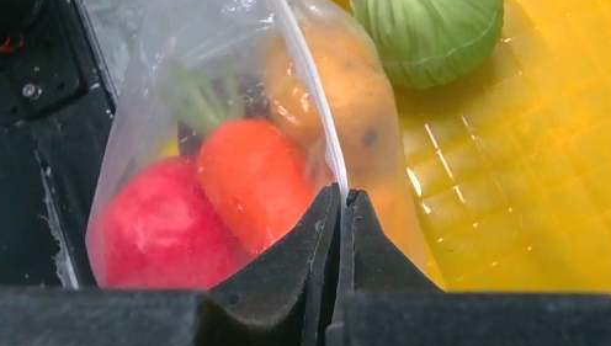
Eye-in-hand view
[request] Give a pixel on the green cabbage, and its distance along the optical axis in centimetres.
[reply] (428, 8), 30 cm
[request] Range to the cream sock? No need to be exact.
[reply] No cream sock in view.
